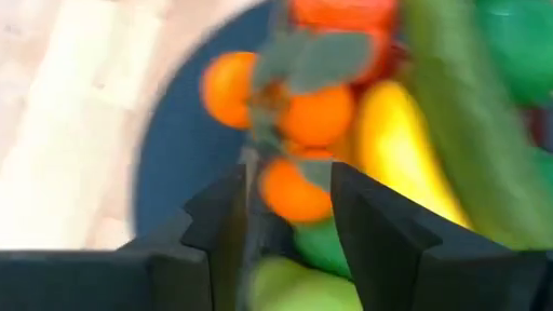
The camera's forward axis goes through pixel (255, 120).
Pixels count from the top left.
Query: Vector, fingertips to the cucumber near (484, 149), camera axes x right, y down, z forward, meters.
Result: (0.094, -0.006, 0.048)
